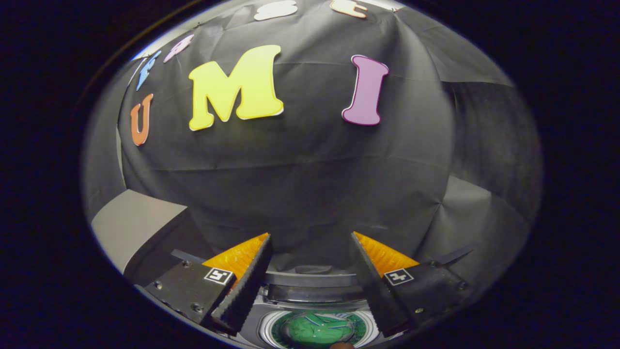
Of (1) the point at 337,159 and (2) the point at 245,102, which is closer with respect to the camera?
(2) the point at 245,102

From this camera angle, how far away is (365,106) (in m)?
0.43

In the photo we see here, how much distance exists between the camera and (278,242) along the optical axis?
2.394 ft

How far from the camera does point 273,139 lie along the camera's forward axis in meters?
0.47

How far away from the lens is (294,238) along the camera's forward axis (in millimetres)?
714

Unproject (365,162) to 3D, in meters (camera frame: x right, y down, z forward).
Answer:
(0.183, -0.058, 0.535)

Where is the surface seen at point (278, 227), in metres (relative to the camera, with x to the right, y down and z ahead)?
(-0.164, 0.264, 0.669)

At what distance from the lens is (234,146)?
475 mm

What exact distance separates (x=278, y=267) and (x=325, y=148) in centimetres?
92.8

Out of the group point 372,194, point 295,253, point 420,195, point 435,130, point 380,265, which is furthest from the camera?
point 295,253

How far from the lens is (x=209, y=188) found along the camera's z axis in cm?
55.8

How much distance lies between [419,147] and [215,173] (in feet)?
2.50

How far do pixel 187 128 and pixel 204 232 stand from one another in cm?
68.4

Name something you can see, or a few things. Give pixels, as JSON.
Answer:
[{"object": "washing machine", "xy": [310, 293]}]

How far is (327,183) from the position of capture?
1.872 feet

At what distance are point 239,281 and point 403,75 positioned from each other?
65.7cm

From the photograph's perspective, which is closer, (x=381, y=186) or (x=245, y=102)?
(x=245, y=102)

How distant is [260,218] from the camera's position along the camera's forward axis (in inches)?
25.25
